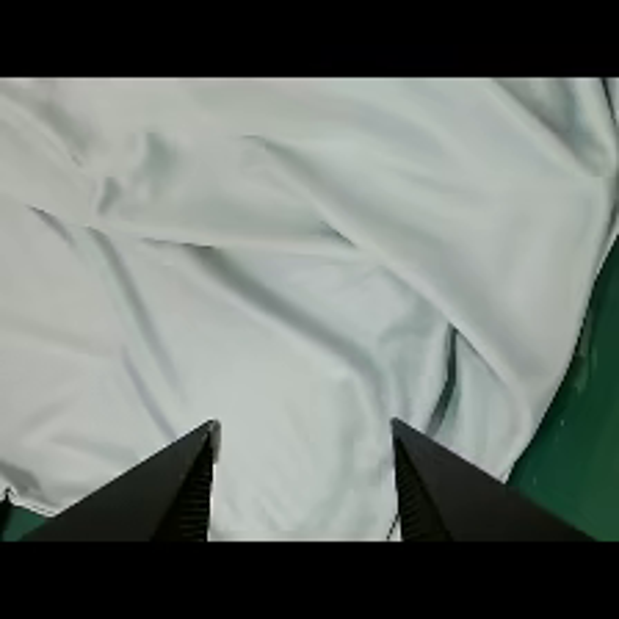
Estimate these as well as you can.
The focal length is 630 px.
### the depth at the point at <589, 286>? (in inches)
11.1 inches

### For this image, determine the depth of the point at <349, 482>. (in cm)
34.3 centimeters

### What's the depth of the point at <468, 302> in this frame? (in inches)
11.9 inches

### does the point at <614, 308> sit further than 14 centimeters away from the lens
Yes

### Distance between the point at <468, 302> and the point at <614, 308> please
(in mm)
62 millimeters

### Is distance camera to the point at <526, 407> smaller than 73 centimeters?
Yes

